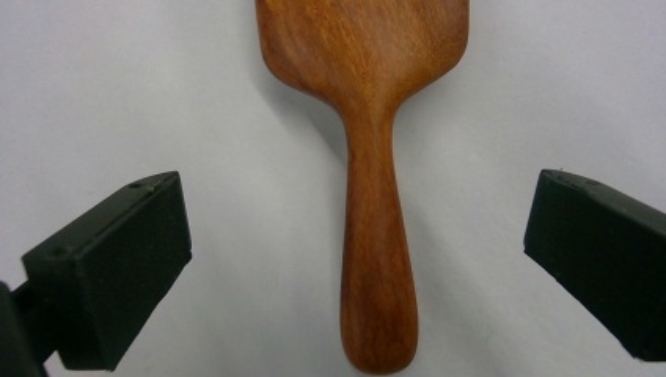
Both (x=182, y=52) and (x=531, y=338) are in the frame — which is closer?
(x=531, y=338)

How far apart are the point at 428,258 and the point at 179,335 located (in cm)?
11.2

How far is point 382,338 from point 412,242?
0.139 ft

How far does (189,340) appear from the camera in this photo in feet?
0.48

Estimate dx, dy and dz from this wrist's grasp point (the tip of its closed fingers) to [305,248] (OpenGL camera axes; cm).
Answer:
(-2.1, -2.0, -3.9)

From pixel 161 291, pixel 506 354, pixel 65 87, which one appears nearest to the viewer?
pixel 161 291

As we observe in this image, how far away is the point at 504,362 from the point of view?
0.14 m

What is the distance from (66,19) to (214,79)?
0.08m

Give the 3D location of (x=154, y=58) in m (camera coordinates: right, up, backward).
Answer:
(-0.087, 0.064, -0.167)

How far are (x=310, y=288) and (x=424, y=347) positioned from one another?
54 millimetres

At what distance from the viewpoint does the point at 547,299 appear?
0.14m

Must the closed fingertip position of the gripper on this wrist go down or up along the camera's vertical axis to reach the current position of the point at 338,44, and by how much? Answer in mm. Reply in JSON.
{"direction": "up", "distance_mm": 60}

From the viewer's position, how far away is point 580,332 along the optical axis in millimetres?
141

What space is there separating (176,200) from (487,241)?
0.412ft

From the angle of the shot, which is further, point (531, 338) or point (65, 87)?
point (65, 87)

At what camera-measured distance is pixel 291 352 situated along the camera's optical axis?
0.473 ft

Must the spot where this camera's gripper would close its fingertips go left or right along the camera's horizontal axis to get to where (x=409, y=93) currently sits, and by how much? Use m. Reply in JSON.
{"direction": "right", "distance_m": 0.021}

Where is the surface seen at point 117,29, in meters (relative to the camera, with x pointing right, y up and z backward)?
(-0.108, 0.080, -0.170)

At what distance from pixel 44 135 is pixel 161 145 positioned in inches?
2.26

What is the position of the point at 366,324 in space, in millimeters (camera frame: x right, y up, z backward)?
(13, -51, -129)

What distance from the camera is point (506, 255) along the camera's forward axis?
147 millimetres

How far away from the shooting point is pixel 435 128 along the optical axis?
15.7 centimetres

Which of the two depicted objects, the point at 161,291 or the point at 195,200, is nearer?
the point at 161,291

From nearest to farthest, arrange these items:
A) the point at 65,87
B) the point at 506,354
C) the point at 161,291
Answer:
the point at 161,291
the point at 506,354
the point at 65,87

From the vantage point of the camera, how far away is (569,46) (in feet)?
0.53

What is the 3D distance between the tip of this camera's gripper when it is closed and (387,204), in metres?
0.02

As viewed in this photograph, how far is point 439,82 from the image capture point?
0.527 ft
